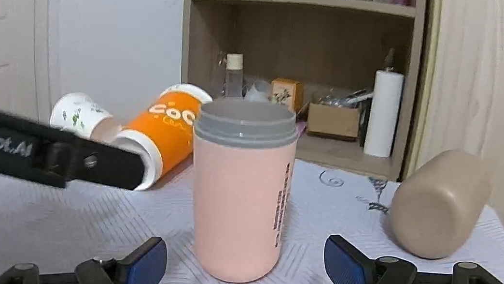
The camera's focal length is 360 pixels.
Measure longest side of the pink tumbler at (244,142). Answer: It's 119 mm long.
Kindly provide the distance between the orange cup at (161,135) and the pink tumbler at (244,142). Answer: My estimate is 175 mm.
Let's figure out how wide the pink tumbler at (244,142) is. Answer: Looks like 58 mm.
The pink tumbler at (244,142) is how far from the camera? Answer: Estimated at 191 mm.
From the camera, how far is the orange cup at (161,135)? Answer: Approximately 345 mm.
